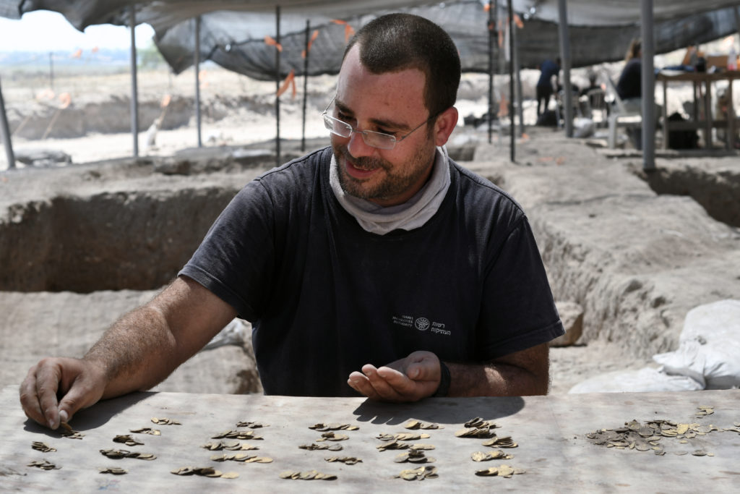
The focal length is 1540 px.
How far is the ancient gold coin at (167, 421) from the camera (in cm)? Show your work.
Edges: (151, 421), (180, 422)
Physical size ~ 3.7 cm
Apparent size = sqrt((180 - 151)**2 + (422 - 421)**2) = 29 px
Depth = focal length * physical size / apparent size = 1540 * 3.7 / 29 = 196.5 cm
